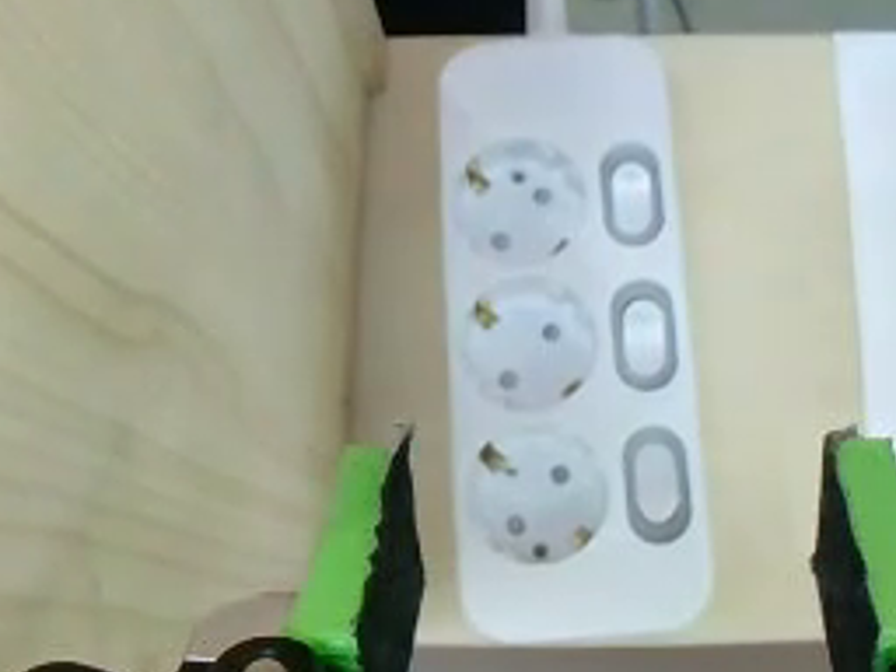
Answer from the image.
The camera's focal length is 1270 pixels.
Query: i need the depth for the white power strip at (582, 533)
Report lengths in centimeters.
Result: Approx. 33.3 cm
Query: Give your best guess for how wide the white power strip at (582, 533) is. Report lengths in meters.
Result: Approx. 0.069 m
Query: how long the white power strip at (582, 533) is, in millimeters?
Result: Approx. 176 mm
